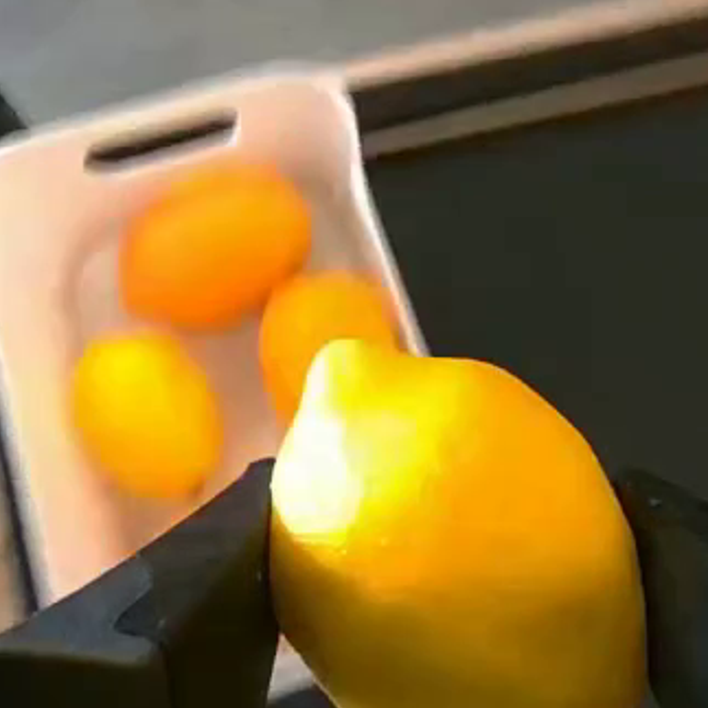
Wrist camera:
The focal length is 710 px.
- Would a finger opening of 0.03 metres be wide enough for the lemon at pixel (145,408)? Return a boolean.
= False
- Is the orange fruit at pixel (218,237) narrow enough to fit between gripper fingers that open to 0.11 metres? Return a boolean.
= True
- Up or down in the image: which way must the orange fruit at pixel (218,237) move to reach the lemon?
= down
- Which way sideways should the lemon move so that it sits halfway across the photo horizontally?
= right
